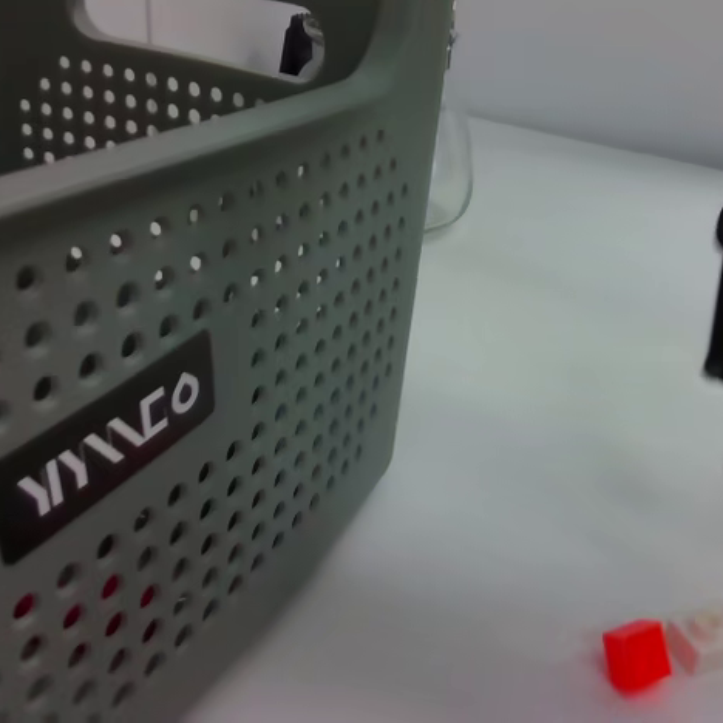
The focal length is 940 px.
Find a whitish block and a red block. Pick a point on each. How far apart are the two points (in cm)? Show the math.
Whitish block: pixel (722, 637), depth ~ 28.6 cm
Red block: pixel (637, 654), depth ~ 27.4 cm
Gap in the image plane ~ 2.8 cm
Depth gap = 28.6 - 27.4 = 1.2 cm
Distance = sqrt(gap in the image plane**2 + depth gap**2) = sqrt(2.8**2 + 1.2**2) = 3.0 cm
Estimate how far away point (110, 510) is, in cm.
18.5
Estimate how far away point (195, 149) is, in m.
0.166
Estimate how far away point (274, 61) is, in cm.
63.4
